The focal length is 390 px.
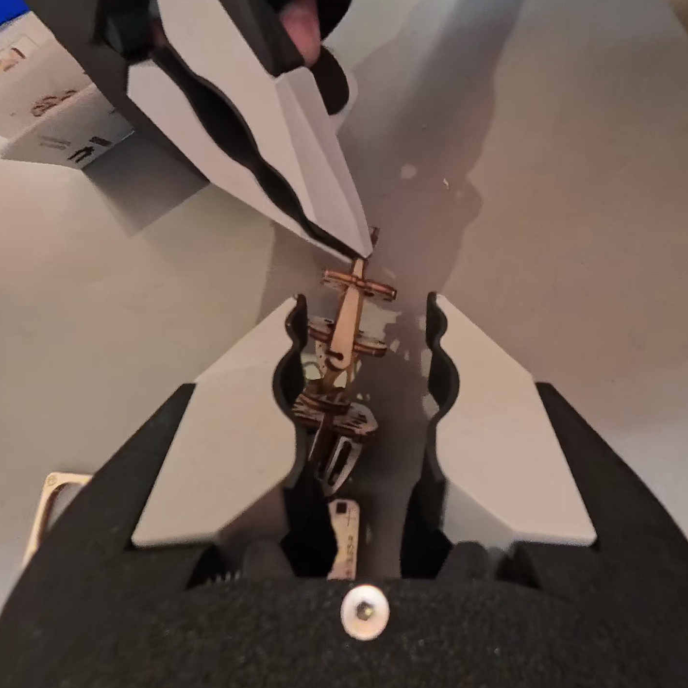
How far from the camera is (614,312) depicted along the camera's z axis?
0.528ft

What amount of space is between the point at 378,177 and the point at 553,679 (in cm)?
21.8

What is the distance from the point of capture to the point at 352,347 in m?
0.140

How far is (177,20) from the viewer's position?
0.116 m

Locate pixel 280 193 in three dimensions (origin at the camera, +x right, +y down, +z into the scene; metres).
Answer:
(-0.023, -0.057, 0.150)

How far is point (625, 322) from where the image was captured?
0.158 m

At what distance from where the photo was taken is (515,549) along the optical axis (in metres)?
0.061

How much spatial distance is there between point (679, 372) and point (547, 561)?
139 mm

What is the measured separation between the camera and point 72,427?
225 millimetres

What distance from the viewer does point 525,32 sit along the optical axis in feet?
0.715

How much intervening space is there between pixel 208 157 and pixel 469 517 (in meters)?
0.148

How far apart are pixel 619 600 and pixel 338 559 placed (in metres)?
0.127

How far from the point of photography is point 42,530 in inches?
8.16

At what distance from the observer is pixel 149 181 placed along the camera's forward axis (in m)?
0.267

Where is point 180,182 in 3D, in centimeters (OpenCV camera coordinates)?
(-10.3, -10.4, 25.9)

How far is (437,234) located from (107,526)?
0.583 feet

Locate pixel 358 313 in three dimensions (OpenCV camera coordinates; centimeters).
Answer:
(0.6, -1.1, 14.3)

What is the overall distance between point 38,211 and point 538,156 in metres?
0.326
